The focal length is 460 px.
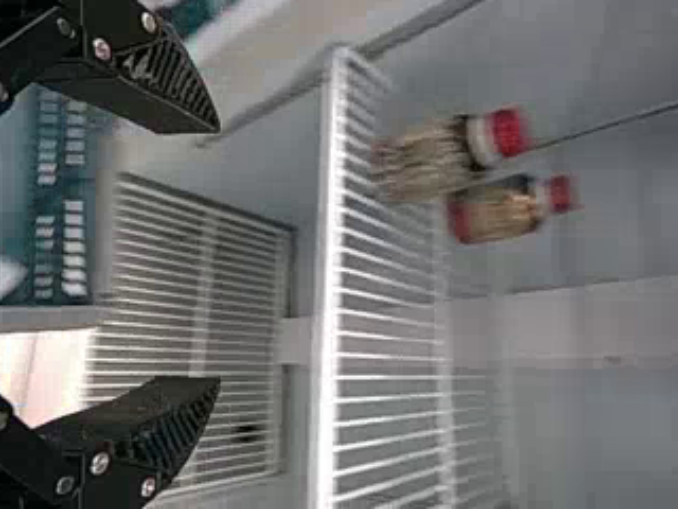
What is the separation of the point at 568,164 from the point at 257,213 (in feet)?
1.750

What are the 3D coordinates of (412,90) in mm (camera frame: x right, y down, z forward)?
(79, -177, 489)

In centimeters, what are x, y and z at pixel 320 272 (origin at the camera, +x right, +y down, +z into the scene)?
(-1.3, 1.4, 36.5)

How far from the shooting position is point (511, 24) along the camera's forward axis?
1.283 feet

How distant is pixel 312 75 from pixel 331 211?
17.7 centimetres

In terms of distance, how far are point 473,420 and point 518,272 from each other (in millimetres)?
208

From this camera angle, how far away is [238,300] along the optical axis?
85.3 cm

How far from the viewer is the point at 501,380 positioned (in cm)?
58.6

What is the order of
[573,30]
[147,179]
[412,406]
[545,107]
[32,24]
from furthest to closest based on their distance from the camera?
[147,179] → [412,406] → [545,107] → [573,30] → [32,24]

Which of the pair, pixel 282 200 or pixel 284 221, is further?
pixel 284 221

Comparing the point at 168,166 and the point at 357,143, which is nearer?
the point at 357,143

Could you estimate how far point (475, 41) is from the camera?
415mm

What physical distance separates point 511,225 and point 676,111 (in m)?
0.254

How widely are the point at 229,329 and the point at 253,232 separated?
18.8 cm

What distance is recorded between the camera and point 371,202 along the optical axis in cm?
43.4

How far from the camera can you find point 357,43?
0.424 metres

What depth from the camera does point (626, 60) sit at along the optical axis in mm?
425

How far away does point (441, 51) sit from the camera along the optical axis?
43.2 centimetres

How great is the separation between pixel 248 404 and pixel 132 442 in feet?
2.470

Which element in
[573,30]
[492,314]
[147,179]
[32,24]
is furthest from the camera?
[147,179]

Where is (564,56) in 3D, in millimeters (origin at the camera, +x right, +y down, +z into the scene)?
(219, -193, 426)

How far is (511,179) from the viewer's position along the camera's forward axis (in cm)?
46.5

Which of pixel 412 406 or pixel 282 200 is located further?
pixel 282 200
